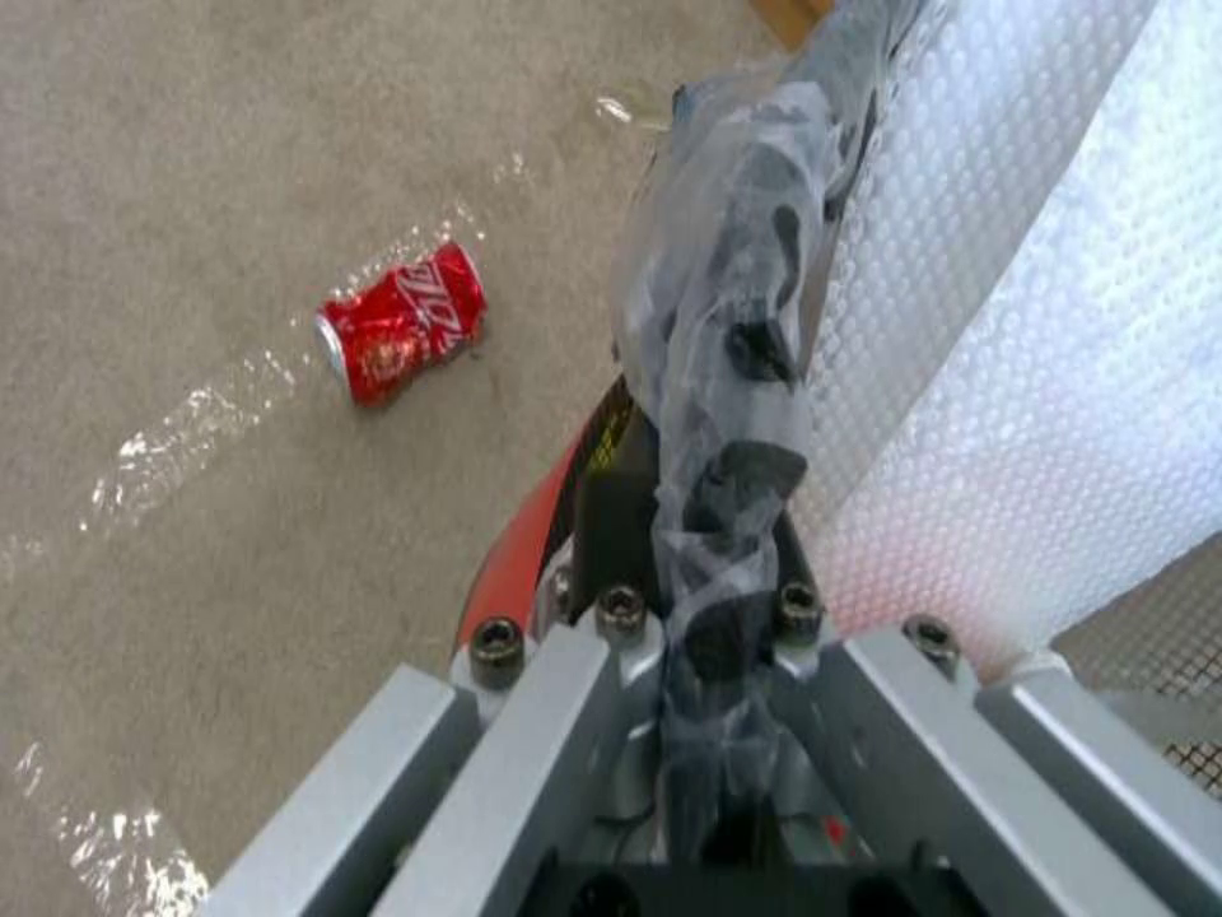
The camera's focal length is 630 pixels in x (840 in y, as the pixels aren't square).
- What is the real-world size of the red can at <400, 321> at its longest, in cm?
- 12.2 cm
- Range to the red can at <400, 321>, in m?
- 0.481 m
